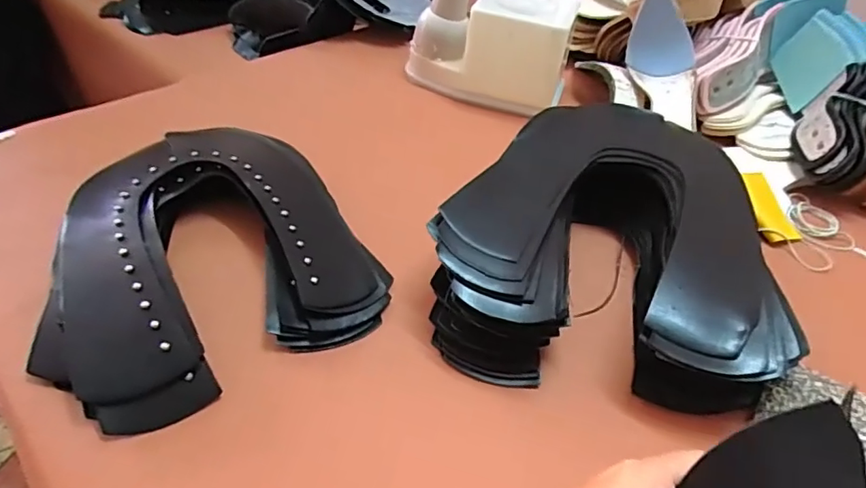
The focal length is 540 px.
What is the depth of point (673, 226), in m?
0.400
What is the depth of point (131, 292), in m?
0.420
